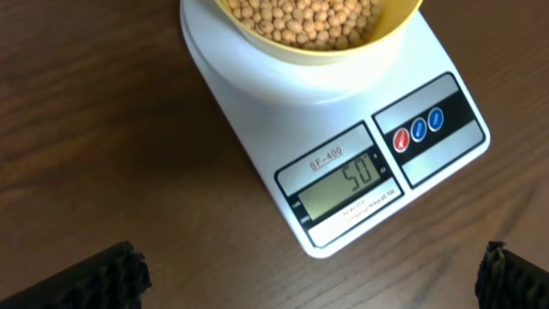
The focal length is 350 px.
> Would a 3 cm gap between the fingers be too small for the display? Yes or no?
no
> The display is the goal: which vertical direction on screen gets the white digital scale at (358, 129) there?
down
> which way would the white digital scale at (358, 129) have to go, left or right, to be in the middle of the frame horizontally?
left
